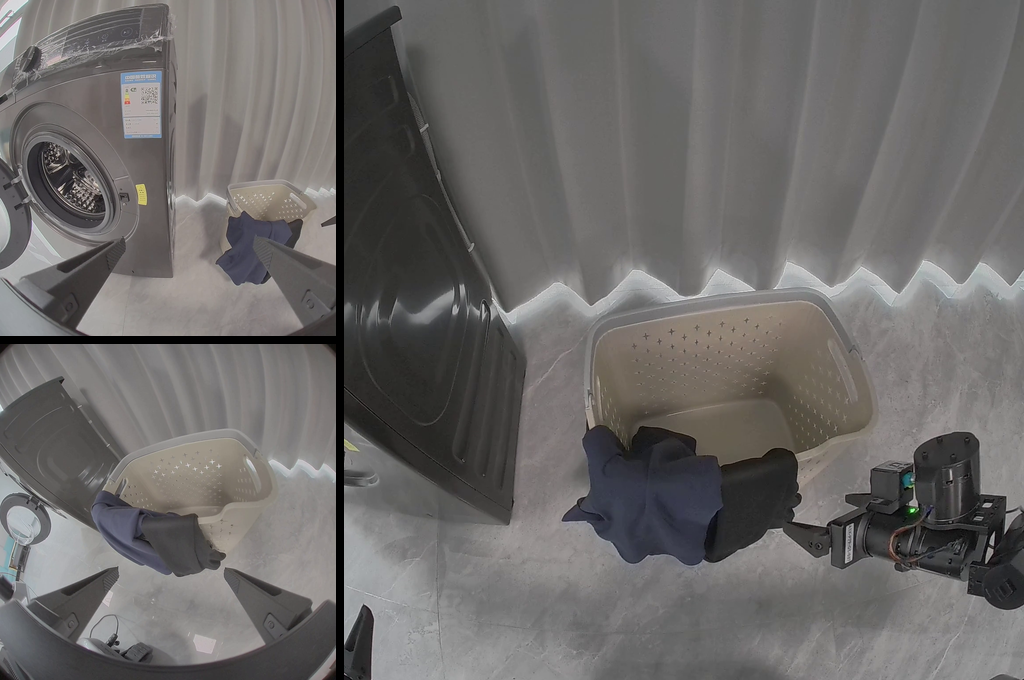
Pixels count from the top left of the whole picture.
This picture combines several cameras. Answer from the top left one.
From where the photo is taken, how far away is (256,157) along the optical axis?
793 millimetres

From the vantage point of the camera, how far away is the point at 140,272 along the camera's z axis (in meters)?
0.471

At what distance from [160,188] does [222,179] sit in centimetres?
75.8

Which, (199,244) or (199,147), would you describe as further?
(199,147)

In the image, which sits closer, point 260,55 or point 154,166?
point 154,166

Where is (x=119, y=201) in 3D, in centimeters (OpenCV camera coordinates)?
(-11.7, 7.8, 31.4)

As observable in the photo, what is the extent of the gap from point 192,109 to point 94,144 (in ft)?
2.076

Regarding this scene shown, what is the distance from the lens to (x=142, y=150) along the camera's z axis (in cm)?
24.6

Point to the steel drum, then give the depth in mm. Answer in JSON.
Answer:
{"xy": [74, 180], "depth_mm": 651}

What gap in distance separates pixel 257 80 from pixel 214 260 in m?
1.007

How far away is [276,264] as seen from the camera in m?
0.055

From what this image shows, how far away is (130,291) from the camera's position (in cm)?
44.7

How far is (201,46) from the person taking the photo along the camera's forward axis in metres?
0.557

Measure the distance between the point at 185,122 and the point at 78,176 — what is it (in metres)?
0.675

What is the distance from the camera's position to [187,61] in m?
0.641

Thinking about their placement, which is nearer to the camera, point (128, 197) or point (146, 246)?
point (128, 197)

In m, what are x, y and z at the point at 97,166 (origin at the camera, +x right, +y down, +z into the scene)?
(-0.153, -0.004, 0.282)

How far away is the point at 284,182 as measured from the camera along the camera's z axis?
0.537 meters
